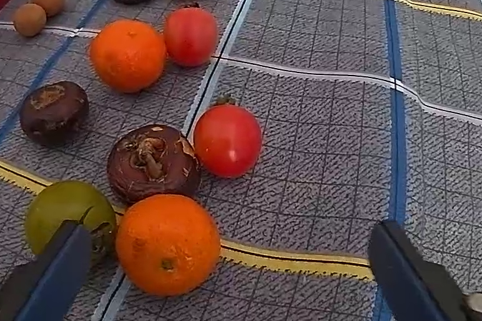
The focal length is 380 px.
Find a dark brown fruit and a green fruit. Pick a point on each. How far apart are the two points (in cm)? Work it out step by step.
Dark brown fruit: pixel (150, 161), depth ≈ 15.2 cm
Green fruit: pixel (70, 200), depth ≈ 13.5 cm
Gap across the image ≈ 3.2 cm
Depth gap = 15.2 − 13.5 = 1.7 cm
Straight-line distance = √(gap across the image² + depth gap²) = √(3.2² + 1.7²) = 3.6 cm
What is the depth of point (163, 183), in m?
0.151
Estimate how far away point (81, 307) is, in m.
0.136
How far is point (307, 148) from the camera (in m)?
0.185
